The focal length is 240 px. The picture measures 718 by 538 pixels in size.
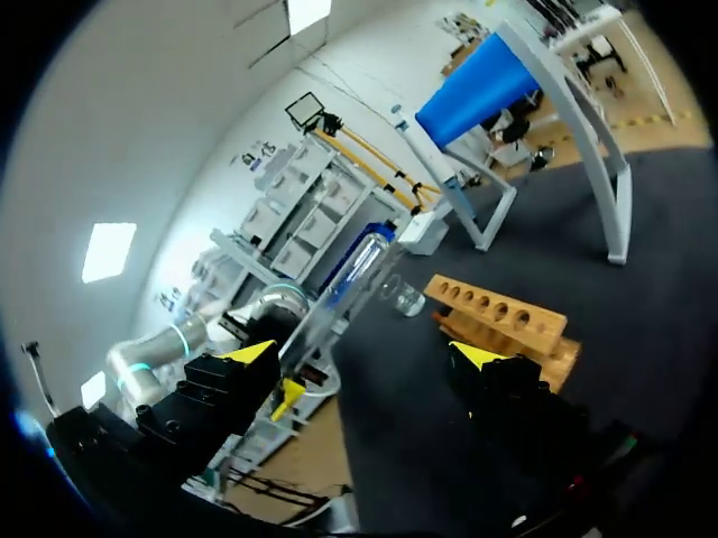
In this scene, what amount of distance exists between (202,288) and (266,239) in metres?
0.80

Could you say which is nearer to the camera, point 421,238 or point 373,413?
point 373,413

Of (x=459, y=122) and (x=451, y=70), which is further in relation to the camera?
(x=451, y=70)

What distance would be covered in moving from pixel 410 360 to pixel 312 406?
85.89 inches

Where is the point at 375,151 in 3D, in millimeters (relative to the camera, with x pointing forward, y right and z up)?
(1968, 102, 986)

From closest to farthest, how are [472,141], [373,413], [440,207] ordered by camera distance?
[373,413] → [440,207] → [472,141]

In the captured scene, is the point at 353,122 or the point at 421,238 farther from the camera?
the point at 353,122

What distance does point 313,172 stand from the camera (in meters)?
1.81

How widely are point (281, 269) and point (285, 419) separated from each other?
1835 millimetres

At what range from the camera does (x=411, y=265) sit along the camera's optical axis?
69.8 cm

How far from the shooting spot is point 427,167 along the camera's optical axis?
1.133 feet

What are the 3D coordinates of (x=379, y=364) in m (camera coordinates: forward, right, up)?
(0.491, 0.035, -0.230)

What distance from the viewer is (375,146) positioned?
2373 mm

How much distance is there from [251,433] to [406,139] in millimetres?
3256

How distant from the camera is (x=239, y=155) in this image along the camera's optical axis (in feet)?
7.01

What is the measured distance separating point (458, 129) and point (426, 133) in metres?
0.06

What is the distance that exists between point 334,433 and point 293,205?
1.92 m

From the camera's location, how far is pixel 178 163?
1.64 m

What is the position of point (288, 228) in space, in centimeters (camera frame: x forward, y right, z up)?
(220.6, -72.7, 32.6)

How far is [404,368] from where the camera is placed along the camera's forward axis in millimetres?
412

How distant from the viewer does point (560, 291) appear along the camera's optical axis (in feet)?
0.73

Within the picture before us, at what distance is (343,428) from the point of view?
1.367 feet

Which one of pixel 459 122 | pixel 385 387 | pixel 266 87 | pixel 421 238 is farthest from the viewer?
pixel 266 87
